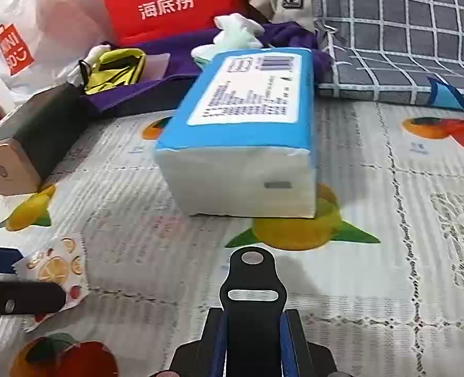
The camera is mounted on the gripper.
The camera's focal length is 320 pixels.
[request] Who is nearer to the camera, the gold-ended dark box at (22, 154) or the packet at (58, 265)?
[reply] It looks like the packet is nearer.
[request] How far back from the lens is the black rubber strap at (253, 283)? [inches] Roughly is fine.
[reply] Around 5 in.
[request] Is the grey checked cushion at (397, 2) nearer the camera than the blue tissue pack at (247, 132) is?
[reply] Nope.
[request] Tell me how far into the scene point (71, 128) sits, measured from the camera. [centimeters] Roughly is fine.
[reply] About 33 cm.
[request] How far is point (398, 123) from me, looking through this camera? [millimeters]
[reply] That's 253 mm.
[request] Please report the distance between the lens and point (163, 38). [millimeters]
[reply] 493 mm from the camera.
